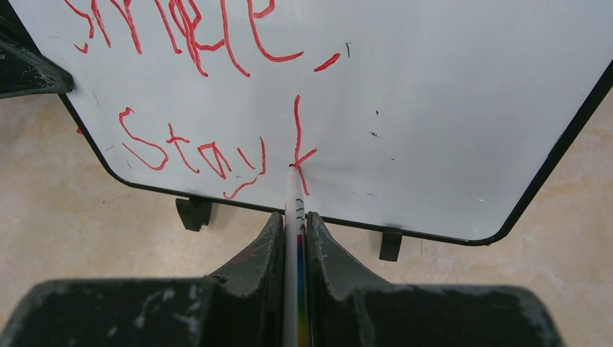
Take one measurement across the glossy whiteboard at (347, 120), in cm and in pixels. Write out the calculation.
True span ≈ 29.3 cm
Edges: (82, 120), (570, 120)
Span in the image = 570 - 82 = 488 px
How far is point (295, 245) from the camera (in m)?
0.107
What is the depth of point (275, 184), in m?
0.218
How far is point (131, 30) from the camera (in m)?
0.163
